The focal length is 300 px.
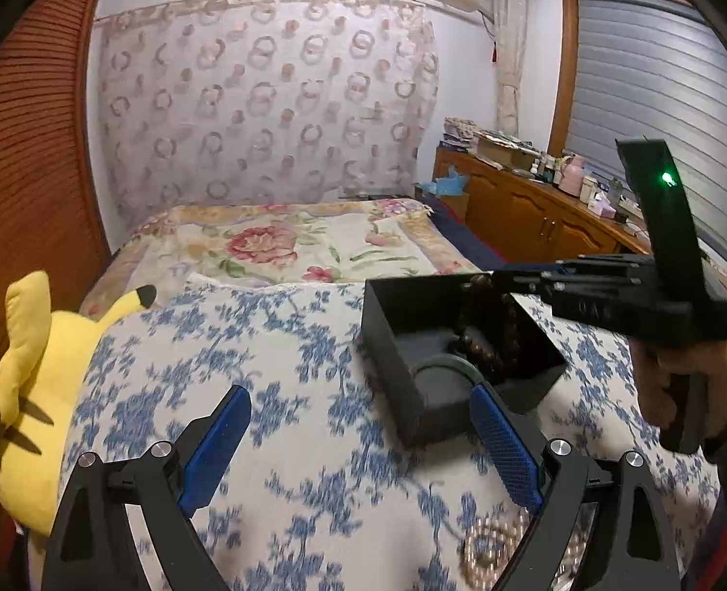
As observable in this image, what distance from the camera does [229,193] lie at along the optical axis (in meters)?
1.770

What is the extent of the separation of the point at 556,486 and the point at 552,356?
178 millimetres

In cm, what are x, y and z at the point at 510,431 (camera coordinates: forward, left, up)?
(7.9, -4.6, -4.2)

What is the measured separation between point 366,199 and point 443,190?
0.584 m

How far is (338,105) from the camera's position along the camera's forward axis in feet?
5.499

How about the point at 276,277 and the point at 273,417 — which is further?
the point at 276,277

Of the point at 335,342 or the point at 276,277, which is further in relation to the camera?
the point at 276,277

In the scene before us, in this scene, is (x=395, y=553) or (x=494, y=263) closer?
(x=395, y=553)

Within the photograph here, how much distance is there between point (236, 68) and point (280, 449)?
2.009 metres

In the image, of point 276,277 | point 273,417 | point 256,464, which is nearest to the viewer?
point 256,464

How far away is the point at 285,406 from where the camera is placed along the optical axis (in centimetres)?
20.5

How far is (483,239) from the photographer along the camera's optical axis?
179.6cm

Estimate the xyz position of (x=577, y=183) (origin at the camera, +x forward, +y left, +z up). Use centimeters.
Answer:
(126.6, -120.0, 63.9)

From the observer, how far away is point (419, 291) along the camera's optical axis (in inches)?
10.39

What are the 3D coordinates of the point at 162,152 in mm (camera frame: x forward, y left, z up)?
(1424, 1281, 929)

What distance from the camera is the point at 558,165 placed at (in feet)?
4.618

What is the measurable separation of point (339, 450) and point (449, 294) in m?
0.171

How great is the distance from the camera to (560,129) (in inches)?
55.90

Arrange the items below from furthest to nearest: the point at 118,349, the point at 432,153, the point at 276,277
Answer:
the point at 432,153
the point at 276,277
the point at 118,349

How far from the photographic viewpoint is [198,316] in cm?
27.3

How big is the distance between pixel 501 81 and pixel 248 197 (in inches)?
79.03

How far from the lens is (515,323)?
24.2 centimetres

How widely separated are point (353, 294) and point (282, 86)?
1825mm
